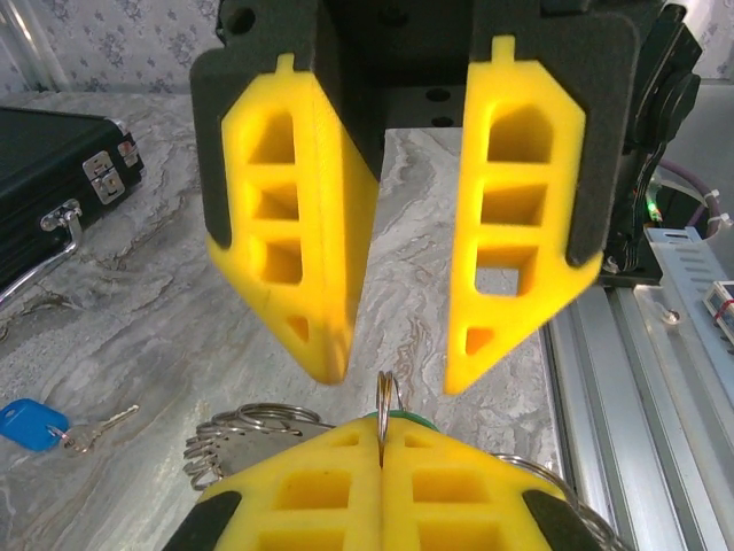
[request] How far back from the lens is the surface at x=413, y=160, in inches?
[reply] about 18.2 inches
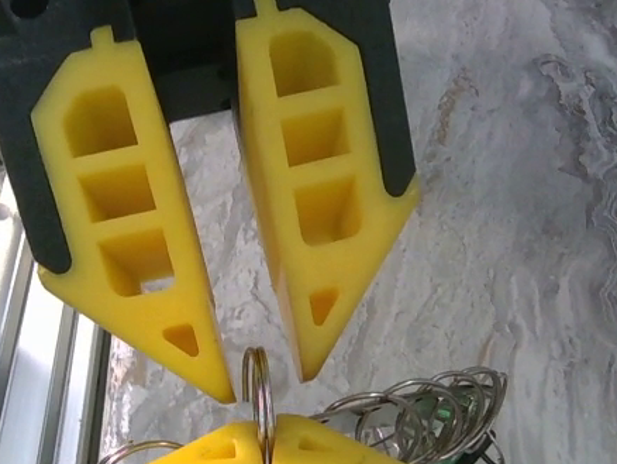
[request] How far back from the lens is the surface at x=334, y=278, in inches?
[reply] about 3.7 inches
